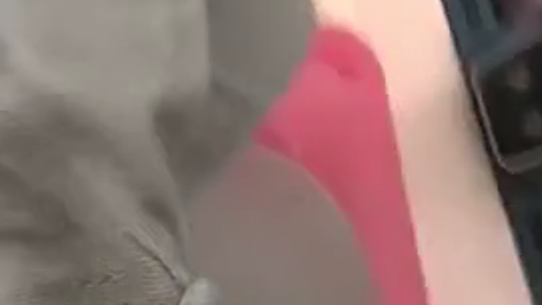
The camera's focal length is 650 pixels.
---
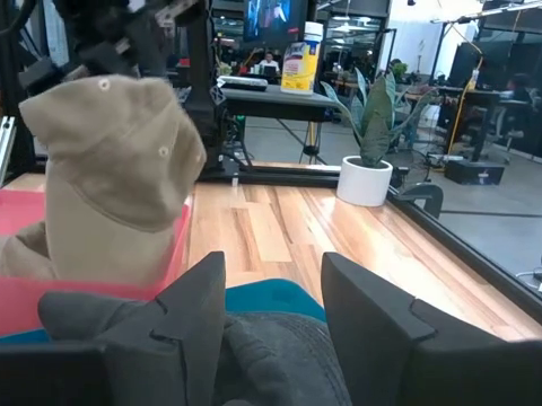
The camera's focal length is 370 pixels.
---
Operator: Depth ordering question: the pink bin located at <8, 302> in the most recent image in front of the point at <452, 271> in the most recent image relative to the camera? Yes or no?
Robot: yes
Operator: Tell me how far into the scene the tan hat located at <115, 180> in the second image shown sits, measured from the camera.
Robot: Seen from the camera, the tan hat located at <115, 180> in the second image shown lies at a depth of 10.4 inches.
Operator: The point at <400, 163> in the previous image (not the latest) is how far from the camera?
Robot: The scene depth at the point at <400, 163> in the previous image (not the latest) is 11.1 inches.
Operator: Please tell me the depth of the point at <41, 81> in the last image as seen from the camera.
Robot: The z-distance from the camera to the point at <41, 81> in the last image is 11.8 inches.
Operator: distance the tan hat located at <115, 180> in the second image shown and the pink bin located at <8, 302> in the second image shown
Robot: The vector from the tan hat located at <115, 180> in the second image shown to the pink bin located at <8, 302> in the second image shown has a length of 5.5 inches.
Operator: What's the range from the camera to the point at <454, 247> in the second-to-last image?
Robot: From the lens, the point at <454, 247> in the second-to-last image is about 11.0 inches away.
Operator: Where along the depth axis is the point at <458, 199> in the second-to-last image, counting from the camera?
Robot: The z-distance from the camera to the point at <458, 199> in the second-to-last image is 11.3 inches.
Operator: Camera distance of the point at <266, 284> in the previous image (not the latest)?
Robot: Seen from the camera, the point at <266, 284> in the previous image (not the latest) lies at a depth of 8.9 inches.
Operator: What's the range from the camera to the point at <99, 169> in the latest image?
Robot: The point at <99, 169> in the latest image has a depth from the camera of 10.1 inches.
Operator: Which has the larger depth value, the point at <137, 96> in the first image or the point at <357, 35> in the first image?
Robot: Between the point at <137, 96> in the first image and the point at <357, 35> in the first image, the more distant from the lens is the point at <357, 35> in the first image.
